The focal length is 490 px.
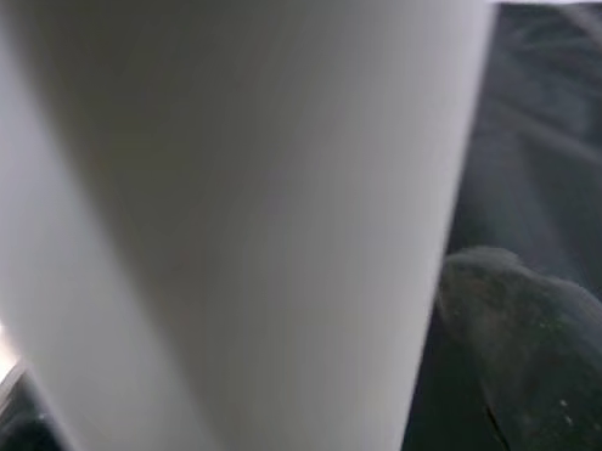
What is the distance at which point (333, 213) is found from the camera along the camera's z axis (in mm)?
69

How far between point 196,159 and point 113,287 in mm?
20

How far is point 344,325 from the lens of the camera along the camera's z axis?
0.239 feet

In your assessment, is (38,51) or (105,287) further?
(38,51)

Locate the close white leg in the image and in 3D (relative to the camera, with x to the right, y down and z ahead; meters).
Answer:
(232, 206), at (-0.009, -0.002, 0.061)

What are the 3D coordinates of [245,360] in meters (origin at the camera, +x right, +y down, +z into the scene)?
(-0.008, 0.018, 0.066)

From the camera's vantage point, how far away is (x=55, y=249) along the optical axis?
0.289 feet

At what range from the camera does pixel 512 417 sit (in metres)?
0.072

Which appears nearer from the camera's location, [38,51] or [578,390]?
[578,390]

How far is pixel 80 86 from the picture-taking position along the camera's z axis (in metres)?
0.074

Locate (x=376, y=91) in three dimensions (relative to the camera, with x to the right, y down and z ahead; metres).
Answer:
(0.013, -0.022, 0.084)

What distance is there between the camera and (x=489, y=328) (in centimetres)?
7.7

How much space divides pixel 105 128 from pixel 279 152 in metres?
0.022

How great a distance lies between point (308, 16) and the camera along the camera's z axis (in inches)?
2.55

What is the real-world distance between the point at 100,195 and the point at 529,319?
6.0 cm

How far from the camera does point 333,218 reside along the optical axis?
69mm

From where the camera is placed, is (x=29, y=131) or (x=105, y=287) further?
(x=29, y=131)
